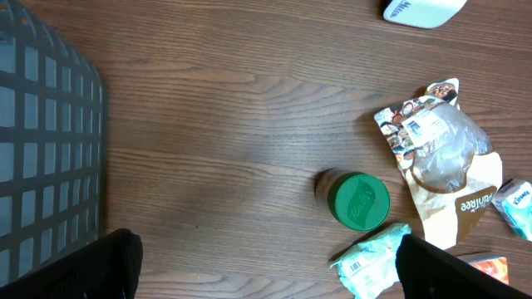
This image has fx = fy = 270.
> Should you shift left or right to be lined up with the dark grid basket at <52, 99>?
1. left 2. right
1.
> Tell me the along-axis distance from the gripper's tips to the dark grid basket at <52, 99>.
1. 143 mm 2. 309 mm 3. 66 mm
1.
